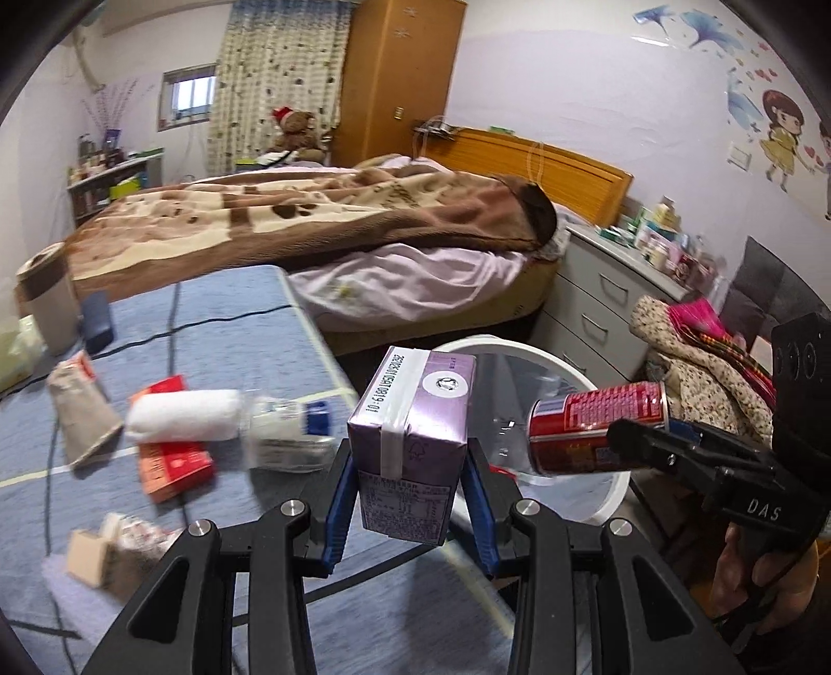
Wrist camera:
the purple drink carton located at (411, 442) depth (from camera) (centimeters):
9.5
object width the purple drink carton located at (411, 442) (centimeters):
3.7
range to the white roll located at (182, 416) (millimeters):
187
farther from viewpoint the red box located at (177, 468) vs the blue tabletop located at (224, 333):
blue tabletop
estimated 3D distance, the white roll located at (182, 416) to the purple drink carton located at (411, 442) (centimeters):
19.1
